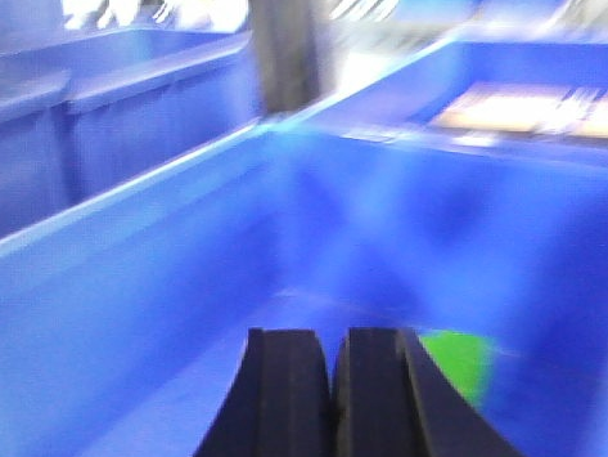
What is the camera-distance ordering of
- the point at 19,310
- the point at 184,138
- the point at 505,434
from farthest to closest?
1. the point at 184,138
2. the point at 505,434
3. the point at 19,310

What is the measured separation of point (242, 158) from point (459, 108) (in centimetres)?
41.1

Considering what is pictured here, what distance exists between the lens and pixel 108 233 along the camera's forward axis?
38.8 cm

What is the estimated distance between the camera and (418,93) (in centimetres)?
76.4

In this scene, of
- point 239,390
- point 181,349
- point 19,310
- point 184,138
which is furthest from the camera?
point 184,138

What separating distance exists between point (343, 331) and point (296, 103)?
0.935 feet

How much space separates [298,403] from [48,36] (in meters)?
0.937

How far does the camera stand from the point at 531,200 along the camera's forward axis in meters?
0.429

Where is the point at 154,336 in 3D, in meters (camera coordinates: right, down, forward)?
(-0.102, 0.074, 0.442)

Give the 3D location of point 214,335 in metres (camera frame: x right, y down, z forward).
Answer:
(-0.070, 0.083, 0.500)

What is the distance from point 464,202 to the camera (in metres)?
0.456

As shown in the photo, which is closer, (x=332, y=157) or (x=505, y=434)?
(x=505, y=434)

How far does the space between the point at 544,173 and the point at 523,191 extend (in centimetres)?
1.9

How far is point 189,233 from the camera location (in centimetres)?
45.1

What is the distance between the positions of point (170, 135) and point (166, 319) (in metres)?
0.357

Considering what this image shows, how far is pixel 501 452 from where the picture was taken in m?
0.079

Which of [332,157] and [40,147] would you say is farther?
[40,147]

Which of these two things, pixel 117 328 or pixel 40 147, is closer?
pixel 117 328

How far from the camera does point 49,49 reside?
897 mm

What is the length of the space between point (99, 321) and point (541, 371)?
30.5 cm

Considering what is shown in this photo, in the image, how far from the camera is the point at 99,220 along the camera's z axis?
380 mm

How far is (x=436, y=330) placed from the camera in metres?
0.510

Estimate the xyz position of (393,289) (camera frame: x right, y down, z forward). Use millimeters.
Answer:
(75, 50, 519)
